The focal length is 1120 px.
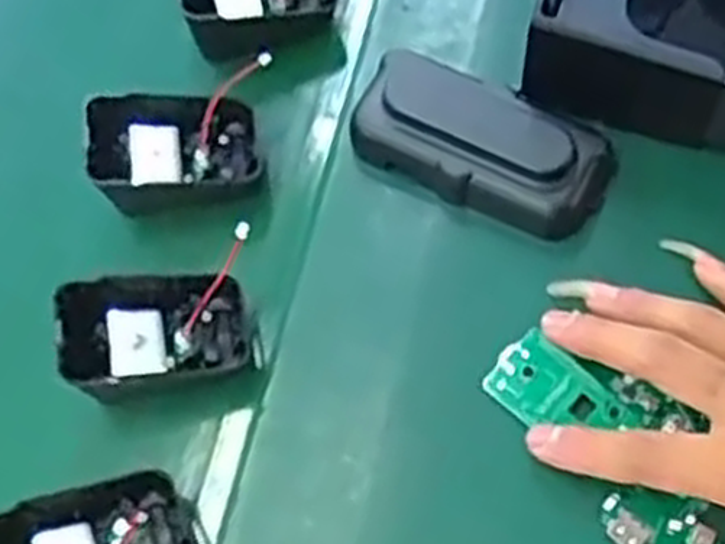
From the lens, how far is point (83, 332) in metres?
0.45

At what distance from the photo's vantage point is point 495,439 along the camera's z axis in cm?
43.1

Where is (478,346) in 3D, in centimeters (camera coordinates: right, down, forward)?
(4.6, 2.9, 44.1)

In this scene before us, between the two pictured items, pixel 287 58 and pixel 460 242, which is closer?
pixel 460 242

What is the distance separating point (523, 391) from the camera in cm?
43.0

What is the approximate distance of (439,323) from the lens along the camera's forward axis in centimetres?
44.7

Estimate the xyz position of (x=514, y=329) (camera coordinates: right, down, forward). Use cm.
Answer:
(6.1, 2.3, 44.1)

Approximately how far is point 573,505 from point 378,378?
9.1cm

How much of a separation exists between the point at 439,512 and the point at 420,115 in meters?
0.16

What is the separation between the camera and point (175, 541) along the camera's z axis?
1.410 ft

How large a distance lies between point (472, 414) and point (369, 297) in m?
0.06

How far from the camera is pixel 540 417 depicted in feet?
1.40

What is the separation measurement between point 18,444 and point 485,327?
23.1cm

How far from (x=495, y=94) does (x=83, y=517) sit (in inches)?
9.06

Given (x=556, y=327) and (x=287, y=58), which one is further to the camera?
(x=287, y=58)

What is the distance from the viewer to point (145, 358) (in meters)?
0.45

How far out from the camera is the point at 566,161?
1.471ft

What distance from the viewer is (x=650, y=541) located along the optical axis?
40.0 centimetres

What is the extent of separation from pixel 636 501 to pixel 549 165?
137 millimetres

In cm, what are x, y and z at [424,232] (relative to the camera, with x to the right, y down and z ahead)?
(2.6, -1.6, 46.3)
